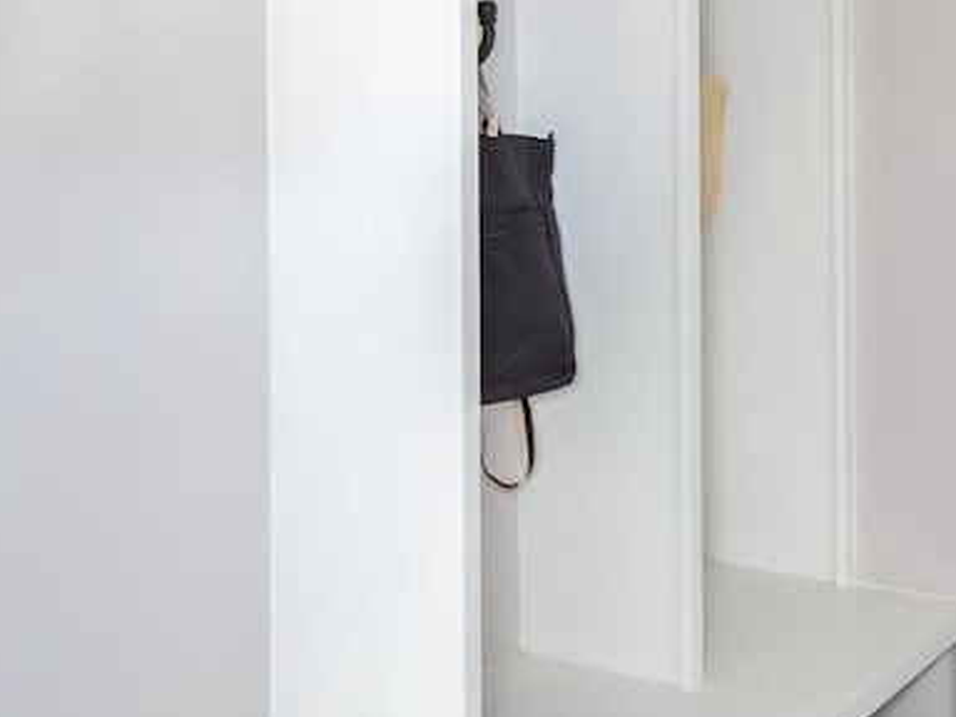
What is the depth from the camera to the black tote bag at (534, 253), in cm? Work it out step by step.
Edges: (526, 134), (529, 402)
Actual span across the line of sight ≈ 36.3 cm
Span in the image = √((529 − 526)² + (402 − 134)²) = 268 px
Focal length ≈ 1830 px
Distance from the camera = focal length × actual span / span in the image = 1830 × 36.3 / 268 = 247.9 cm
